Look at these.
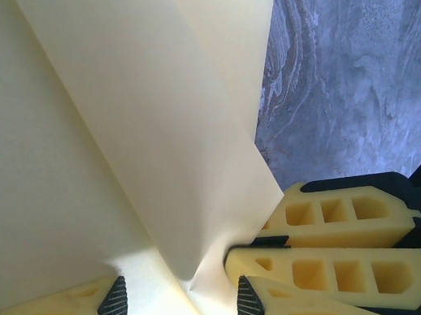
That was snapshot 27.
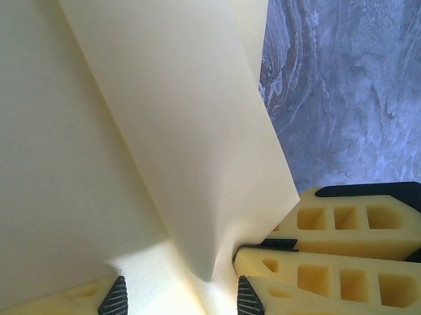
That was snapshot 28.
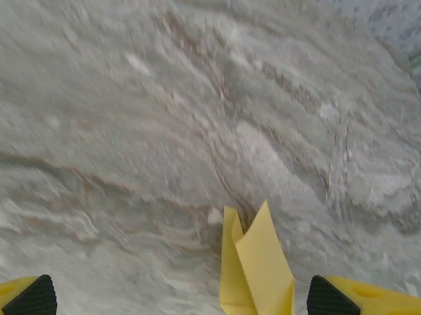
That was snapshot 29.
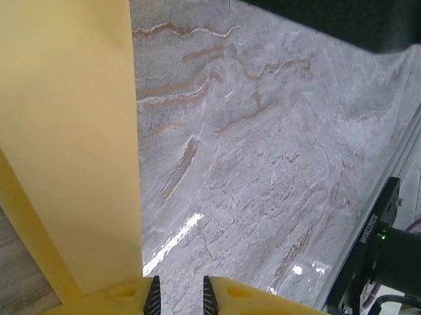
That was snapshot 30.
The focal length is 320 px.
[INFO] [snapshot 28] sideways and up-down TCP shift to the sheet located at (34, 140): Left 30 mm / up 50 mm.
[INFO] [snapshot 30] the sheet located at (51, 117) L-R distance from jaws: Left 31 mm.
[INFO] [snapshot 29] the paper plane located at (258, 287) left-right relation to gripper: Right.
